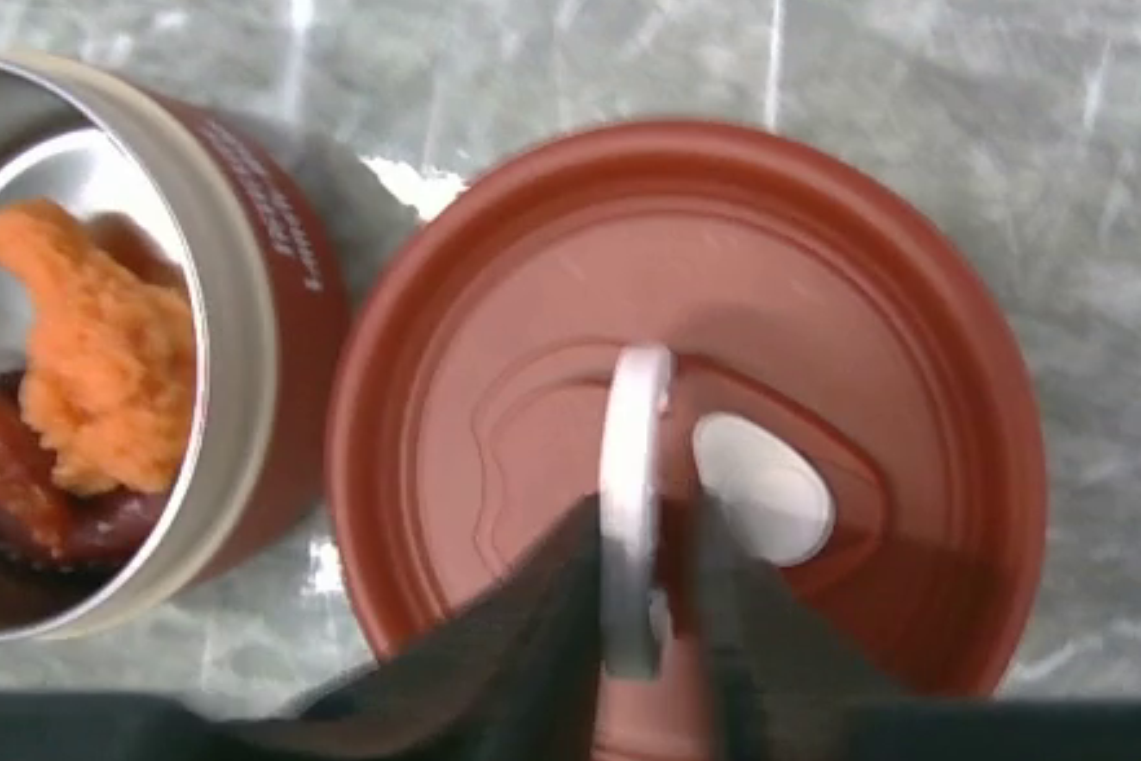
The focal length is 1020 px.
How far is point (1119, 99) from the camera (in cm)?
20.1
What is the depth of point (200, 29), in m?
0.233
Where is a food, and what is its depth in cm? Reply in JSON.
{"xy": [107, 399], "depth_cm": 19.4}
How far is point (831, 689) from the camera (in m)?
0.080
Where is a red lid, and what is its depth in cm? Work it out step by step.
Location: (818, 317)
Edges: (339, 374), (1038, 423)
Apparent size = √((1038 - 339)² + (423 - 374)²) = 701 px
True size ≈ 10.7 cm
Depth = focal length × true size / apparent size = 1020 × 10.7 / 701 = 15.6 cm
